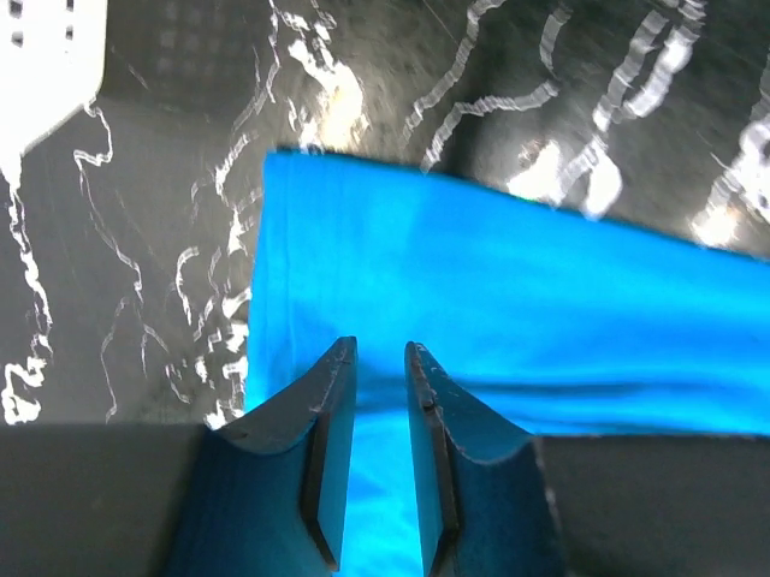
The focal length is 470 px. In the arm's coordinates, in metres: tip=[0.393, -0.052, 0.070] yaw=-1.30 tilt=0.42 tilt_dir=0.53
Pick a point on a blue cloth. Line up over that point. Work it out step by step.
Blue cloth: pixel (581, 325)
Where the gripper would land: (396, 283)
Error right in the picture ≈ 0.076 m
Error up in the picture ≈ -0.011 m
Picture right, in the arm's axes = (cos(yaw), sin(yaw)) = (cos(-1.30), sin(-1.30)) = (0.267, -0.964)
Picture up, in the arm's axes = (-sin(yaw), cos(yaw)) = (0.964, 0.267)
Move = error right × picture right + error up × picture up = 0.076 × (0.267, -0.964) + (-0.011) × (0.964, 0.267) = (0.010, -0.076) m
Goal = tip + move = (0.393, -0.052) + (0.010, -0.076) = (0.403, -0.128) m
Distance to move = √(0.010² + (-0.076)²) = 0.077 m
Lined up before moving (within 0.02 m)? 0.077 ≥ 0.02, so no
